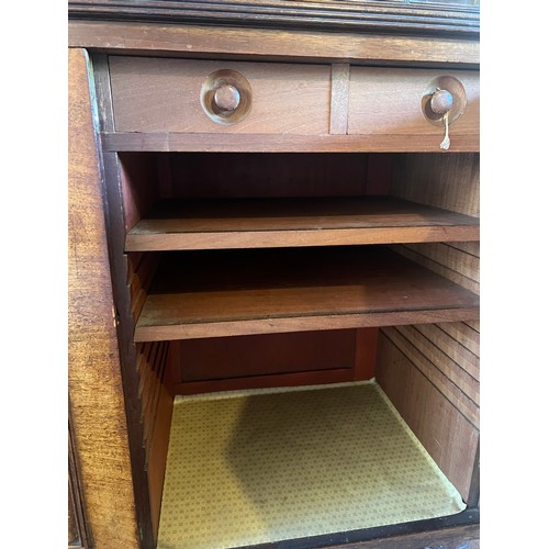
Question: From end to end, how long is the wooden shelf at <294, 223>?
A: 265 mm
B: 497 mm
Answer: B

